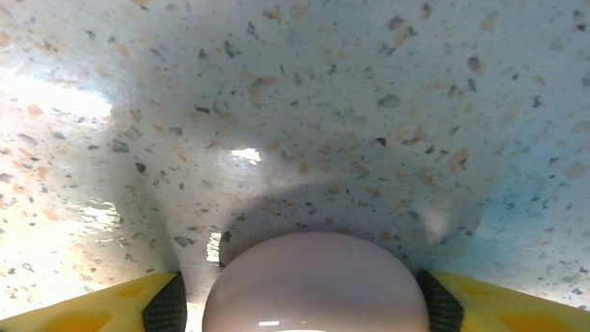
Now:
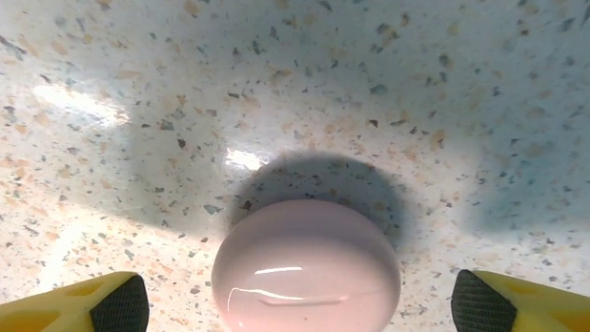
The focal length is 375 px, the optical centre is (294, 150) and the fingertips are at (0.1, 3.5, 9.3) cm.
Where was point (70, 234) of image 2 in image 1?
[14, 270]
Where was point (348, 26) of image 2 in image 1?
[350, 19]
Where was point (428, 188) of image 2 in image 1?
[445, 215]
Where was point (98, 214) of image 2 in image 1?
[46, 248]
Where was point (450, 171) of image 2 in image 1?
[473, 195]
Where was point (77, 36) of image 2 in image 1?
out of view
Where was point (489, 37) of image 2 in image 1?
[534, 34]
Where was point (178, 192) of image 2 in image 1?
[142, 223]
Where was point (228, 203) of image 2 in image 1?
[203, 234]
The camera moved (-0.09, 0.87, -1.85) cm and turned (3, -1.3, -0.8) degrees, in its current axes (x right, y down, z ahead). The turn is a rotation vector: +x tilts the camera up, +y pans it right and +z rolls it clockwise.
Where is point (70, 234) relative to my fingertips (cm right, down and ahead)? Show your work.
Match in image 1: (14, 270)
Lens distortion: small
With the camera's turn undone = (14, 270) rotated by (-3, 1.3, 0.8) degrees = (20, 286)
Disparity in y = 286 - 234 = 52 px
Pixels from centre = 286 - 150 = 136 px
Depth = (focal length * move down - pixels from centre * move ahead) / disparity = (375 * 0.87 - 136 * (-1.85)) / 52 = (326.25 - (-251.6)) / 52 = 577.85 / 52 = 11.1 cm
Right of the camera = (x - centre x) * depth / focal length = (70 - 294) * 11.1 / 375 = -6.6 cm
Down from the camera = (y - centre y) * depth / focal length = (234 - 150) * 11.1 / 375 = 2.5 cm
Offset = (right, down, depth) - fingertips = (-6.6, 2.5, 11.1) - (0.1, 3.5, 9.3) = (-6.7, -1.0, 1.8) cm
Would the fingertips close on that exact spot? no
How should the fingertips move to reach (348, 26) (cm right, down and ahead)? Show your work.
Match in image 1: (350, 19)
Lens distortion: small
With the camera's turn undone = (350, 19) rotated by (-3, 1.3, 0.8) degrees = (359, 41)
Disparity in y = 41 - 26 = 15 px
Pixels from centre = 41 - 150 = -109 px
Depth = (focal length * move down - pixels from centre * move ahead) / disparity = (375 * 0.87 - (-109) * (-1.85)) / 15 = (326.25 - 201.65) / 15 = 124.6 / 15 = 8.3 cm
Right of the camera = (x - centre x) * depth / focal length = (348 - 294) * 8.3 / 375 = 1.2 cm
Down from the camera = (y - centre y) * depth / focal length = (26 - 150) * 8.3 / 375 = -2.7 cm
Offset = (right, down, depth) - fingertips = (1.2, -2.7, 8.3) - (0.1, 3.5, 9.3) = (1.1, -6.2, -1.0) cm
Would the fingertips close on that exact spot? no
